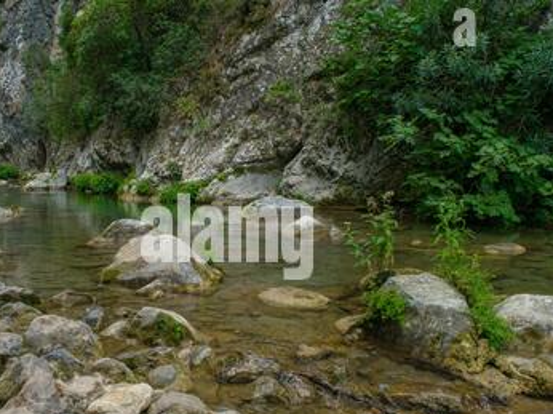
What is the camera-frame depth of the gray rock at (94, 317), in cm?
578.9
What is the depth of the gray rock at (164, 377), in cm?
424.0
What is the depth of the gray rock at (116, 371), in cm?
424.2
